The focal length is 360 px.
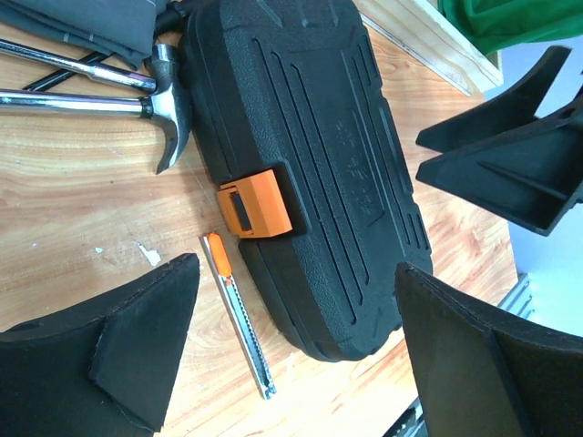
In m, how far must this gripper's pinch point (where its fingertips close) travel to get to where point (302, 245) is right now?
0.055

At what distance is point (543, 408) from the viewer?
2.37 inches

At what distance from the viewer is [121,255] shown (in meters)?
0.195

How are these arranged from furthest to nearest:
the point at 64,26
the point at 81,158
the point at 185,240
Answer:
the point at 185,240 → the point at 81,158 → the point at 64,26

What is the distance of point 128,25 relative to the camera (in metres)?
0.183

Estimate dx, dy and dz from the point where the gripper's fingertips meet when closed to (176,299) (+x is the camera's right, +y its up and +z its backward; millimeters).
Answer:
(-41, -8, 28)

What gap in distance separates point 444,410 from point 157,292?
88 mm

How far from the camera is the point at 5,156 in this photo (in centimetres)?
16.5

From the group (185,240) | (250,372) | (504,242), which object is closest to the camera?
(185,240)

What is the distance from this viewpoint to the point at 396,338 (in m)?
0.367

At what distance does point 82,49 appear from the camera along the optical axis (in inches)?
7.41

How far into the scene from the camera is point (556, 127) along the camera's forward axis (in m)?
0.187

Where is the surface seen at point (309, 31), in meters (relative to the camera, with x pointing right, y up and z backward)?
(0.008, 0.119, -0.221)

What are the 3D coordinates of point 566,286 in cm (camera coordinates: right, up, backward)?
(50.4, -12.1, -65.9)

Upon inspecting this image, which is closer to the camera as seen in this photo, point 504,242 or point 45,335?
point 45,335

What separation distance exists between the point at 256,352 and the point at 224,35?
19.9 centimetres

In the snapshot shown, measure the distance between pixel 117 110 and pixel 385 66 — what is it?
0.313m

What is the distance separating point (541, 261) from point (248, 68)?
71.2 cm

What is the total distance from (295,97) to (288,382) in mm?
202

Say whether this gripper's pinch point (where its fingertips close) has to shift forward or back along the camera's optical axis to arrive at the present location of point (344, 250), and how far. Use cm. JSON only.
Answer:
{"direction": "forward", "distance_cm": 7.0}

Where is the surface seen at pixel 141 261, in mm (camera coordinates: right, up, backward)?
(-89, -23, -202)

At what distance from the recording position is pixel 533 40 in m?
0.445

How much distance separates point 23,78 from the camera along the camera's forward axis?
0.563ft

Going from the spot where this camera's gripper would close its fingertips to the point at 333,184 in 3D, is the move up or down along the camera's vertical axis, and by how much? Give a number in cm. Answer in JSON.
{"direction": "up", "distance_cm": 4.2}

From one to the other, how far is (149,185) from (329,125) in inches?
4.52

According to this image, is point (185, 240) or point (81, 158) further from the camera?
point (185, 240)
